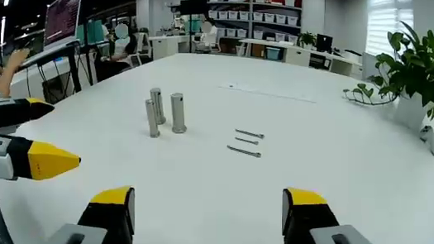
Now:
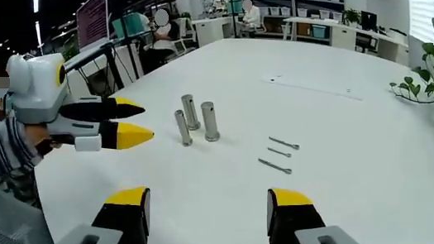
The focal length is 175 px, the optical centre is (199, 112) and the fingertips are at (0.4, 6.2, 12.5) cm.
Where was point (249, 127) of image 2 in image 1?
[214, 122]
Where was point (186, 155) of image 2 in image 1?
[155, 146]
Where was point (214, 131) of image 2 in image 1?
[181, 124]
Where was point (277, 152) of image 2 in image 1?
[244, 140]
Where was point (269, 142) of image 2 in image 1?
[236, 133]
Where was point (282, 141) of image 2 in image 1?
[248, 132]
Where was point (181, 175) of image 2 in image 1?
[152, 163]
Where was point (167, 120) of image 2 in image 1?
[132, 116]
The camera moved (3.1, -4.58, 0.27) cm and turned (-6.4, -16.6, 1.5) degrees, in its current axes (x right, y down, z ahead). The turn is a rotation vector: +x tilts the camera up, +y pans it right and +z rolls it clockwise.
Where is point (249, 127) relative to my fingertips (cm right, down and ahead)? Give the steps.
Same point in image 1: (214, 122)
Lens distortion: small
Without the rotation = (214, 122) rotated by (6.4, 16.6, -1.5) degrees = (268, 101)
Shift in y = 101 - 127 = -26 px
Pixels from centre = 101 - 112 = -11 px
Depth = (focal length · move down - pixels from centre · move ahead) / shift = (175 · (-4.58) - (-11) · 0.27) / (-26) = (-801.5 - (-2.97)) / (-26) = -798.53 / (-26) = 30.7 cm
Right of the camera ≈ 9.0 cm
Down from the camera ≈ 2.7 cm
From the fingertips = (right, down, depth) - fingertips = (9.0, 2.7, 30.7) - (0.4, 6.2, 12.5) = (8.6, -3.5, 18.2) cm
Between the fingers? no
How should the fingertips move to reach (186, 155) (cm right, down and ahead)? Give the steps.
Same point in image 1: (155, 146)
Lens distortion: small
Without the rotation = (155, 146) rotated by (6.4, 16.6, -1.5) degrees = (208, 126)
Shift in y = 126 - 155 = -29 px
Pixels from centre = 126 - 112 = 14 px
Depth = (focal length · move down - pixels from centre · move ahead) / shift = (175 · (-4.58) - 14 · 0.27) / (-29) = (-801.5 - 3.78) / (-29) = -805.28 / (-29) = 27.8 cm
Right of the camera ≈ -2.1 cm
Down from the camera ≈ 7.0 cm
From the fingertips = (right, down, depth) - fingertips = (-2.1, 7.0, 27.8) - (0.4, 6.2, 12.5) = (-2.5, 0.8, 15.3) cm
Between the fingers? no
